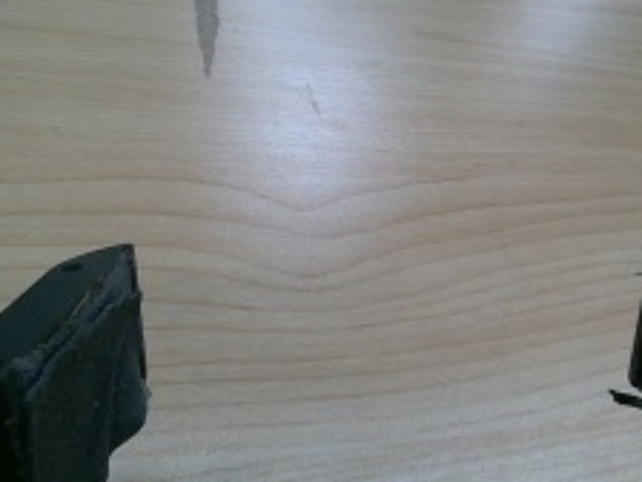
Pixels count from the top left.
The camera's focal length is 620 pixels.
Between the point at (583, 202) and the point at (614, 24), which is nearer the lens?
=> point at (583, 202)
Between the point at (508, 314) and the point at (313, 167), which is nearer the lens?
=> point at (508, 314)
Between the point at (362, 147) and the point at (545, 362), which is nearer the lens?
=> point at (545, 362)
